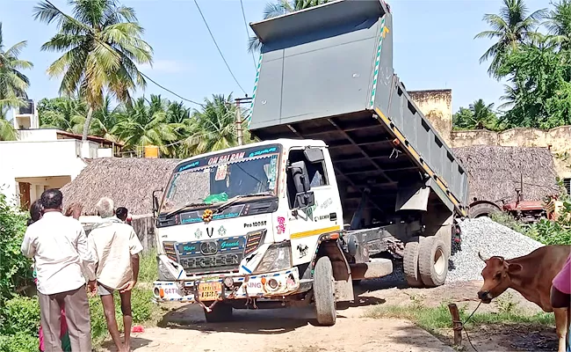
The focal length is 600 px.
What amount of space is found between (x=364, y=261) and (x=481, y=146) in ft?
54.6

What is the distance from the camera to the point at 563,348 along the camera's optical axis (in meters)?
5.62

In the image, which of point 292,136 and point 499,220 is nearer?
point 292,136

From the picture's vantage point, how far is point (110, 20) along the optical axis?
93.9 ft

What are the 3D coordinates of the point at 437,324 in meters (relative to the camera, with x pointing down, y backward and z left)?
(1.87, -7.51, -1.92)

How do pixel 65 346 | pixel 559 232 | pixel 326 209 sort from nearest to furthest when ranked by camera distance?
pixel 65 346 < pixel 326 209 < pixel 559 232

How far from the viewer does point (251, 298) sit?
7.22 meters

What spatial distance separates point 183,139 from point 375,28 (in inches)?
1136

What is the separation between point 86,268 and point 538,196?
66.6 feet

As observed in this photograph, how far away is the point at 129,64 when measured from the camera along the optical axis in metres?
27.8

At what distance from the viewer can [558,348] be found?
5980 millimetres

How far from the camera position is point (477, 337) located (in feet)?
22.5

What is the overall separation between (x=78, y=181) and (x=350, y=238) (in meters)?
15.6

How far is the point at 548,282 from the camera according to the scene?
5.96 meters

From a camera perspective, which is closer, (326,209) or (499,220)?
(326,209)

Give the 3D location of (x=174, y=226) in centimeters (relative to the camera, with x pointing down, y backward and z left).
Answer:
(64, -760, 142)

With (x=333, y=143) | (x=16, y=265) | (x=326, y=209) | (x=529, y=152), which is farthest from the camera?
(x=529, y=152)

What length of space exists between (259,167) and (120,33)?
71.6 ft

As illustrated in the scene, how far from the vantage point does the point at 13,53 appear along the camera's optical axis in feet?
120

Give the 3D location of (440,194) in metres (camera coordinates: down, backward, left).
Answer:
(0.31, -10.38, -2.70)

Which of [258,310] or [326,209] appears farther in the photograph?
[258,310]

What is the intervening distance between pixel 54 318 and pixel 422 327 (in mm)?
4457

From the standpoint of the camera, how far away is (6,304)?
21.0 feet
